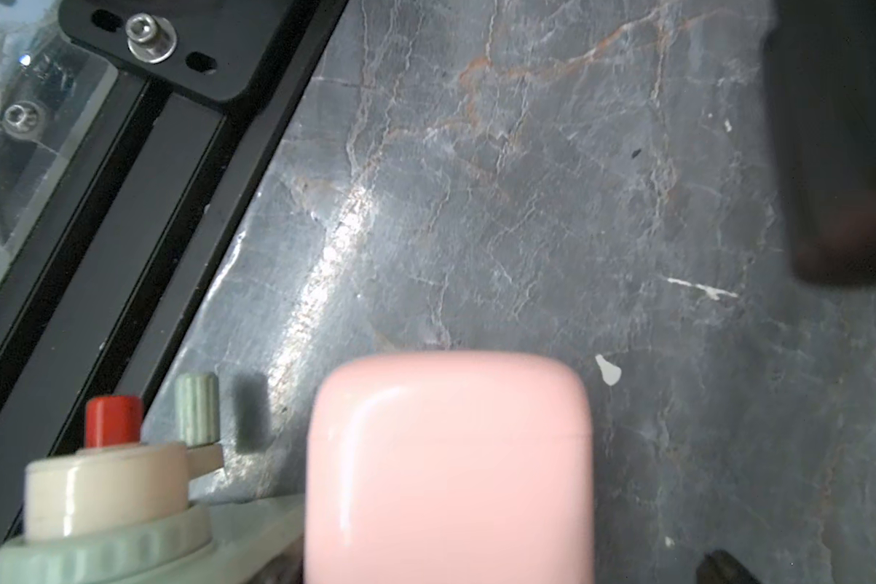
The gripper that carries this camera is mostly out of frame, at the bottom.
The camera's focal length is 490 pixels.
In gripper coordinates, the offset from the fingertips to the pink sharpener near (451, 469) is 0.9 centimeters to the left, 2.5 centimeters up and 0.1 centimeters forward.
